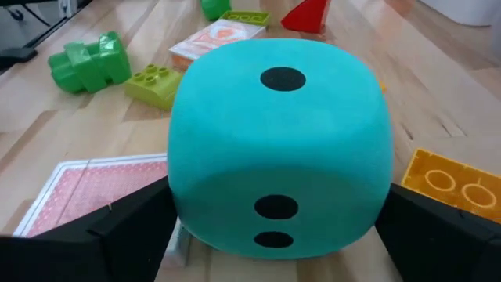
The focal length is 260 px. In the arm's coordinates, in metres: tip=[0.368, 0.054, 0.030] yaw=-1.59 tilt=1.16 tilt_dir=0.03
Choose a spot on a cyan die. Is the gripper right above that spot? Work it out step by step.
Cyan die: pixel (280, 153)
Going straight down, the gripper lands at: (276, 186)
Error right in the picture ~ 0.001 m
Error up in the picture ~ -0.021 m (measured in the arm's xy plane; from this camera angle, the point appears above the landing spot)
Picture right, in the arm's axes = (cos(yaw), sin(yaw)) = (cos(-1.59), sin(-1.59)) = (-0.019, -1.000)
Picture up, in the arm's axes = (-sin(yaw), cos(yaw)) = (1.000, -0.019)
Move = error right * picture right + error up * picture up = 0.001 * (-0.019, -1.000) + (-0.021) * (1.000, -0.019) = (-0.021, -0.001) m
Goal = tip + move = (0.368, 0.054) + (-0.021, -0.001) = (0.347, 0.053) m
Length of the move = sqrt((-0.021)**2 + (-0.001)**2) = 0.021 m
Lined up (within 0.02 m)? 0.021 >= 0.02, so no
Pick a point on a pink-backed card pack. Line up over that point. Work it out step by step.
Pink-backed card pack: pixel (88, 183)
Going straight down, the gripper lands at: (276, 186)
Error right in the picture ~ -0.110 m
Error up in the picture ~ 0.025 m
Picture right, in the arm's axes = (cos(yaw), sin(yaw)) = (cos(-1.59), sin(-1.59)) = (-0.019, -1.000)
Picture up, in the arm's axes = (-sin(yaw), cos(yaw)) = (1.000, -0.019)
Move = error right * picture right + error up * picture up = -0.110 * (-0.019, -1.000) + 0.025 * (1.000, -0.019) = (0.027, 0.110) m
Goal = tip + move = (0.368, 0.054) + (0.027, 0.110) = (0.395, 0.164) m
Length of the move = sqrt(0.027**2 + 0.110**2) = 0.113 m
Lined up already (within 0.02 m)? 0.113 >= 0.02, so no
